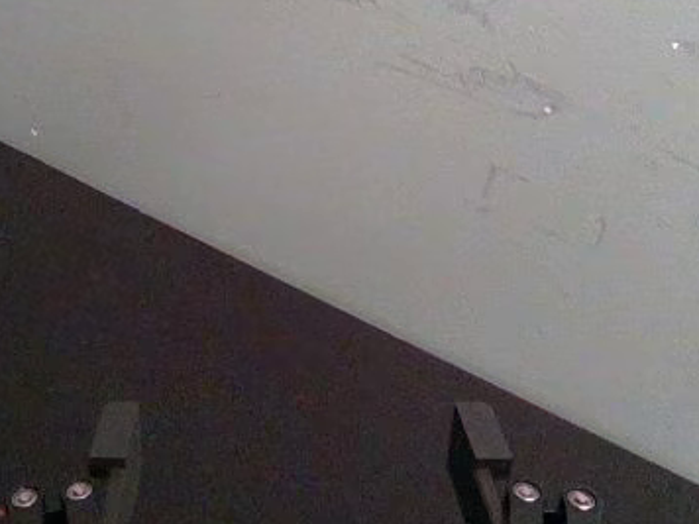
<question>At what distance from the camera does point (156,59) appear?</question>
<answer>41.5 cm</answer>
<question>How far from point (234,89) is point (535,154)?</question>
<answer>16.1 cm</answer>
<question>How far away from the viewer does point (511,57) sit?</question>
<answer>38.1 cm</answer>
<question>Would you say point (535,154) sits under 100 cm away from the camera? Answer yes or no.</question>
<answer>yes</answer>
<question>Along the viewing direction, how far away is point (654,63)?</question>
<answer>37.1 cm</answer>
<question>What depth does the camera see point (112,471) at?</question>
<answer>14.6 cm</answer>
